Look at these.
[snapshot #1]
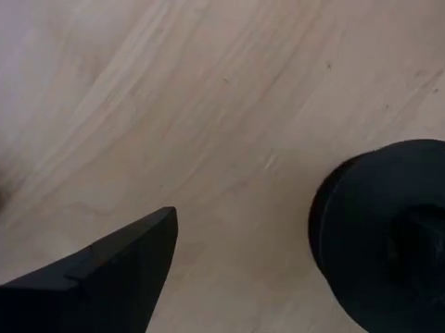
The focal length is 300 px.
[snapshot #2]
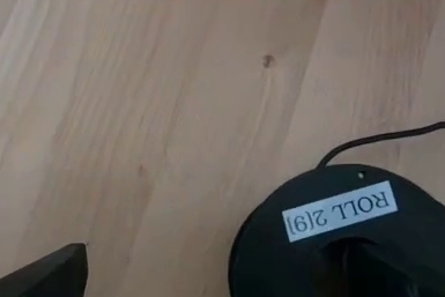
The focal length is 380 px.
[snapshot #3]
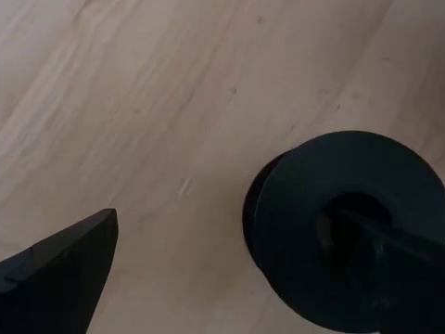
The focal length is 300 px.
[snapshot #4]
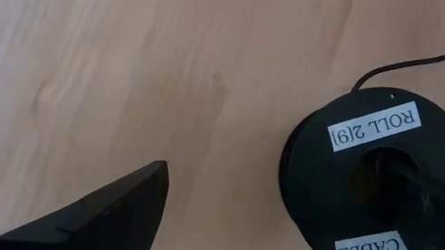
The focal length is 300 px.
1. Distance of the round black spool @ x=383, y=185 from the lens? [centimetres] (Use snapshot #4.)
10.2 centimeters
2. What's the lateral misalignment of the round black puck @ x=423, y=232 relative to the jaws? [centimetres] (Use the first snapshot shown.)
Right by 3.8 centimeters
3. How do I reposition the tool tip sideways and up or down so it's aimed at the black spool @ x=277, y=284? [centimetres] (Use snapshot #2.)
Right by 1.6 centimeters and down by 0.4 centimeters
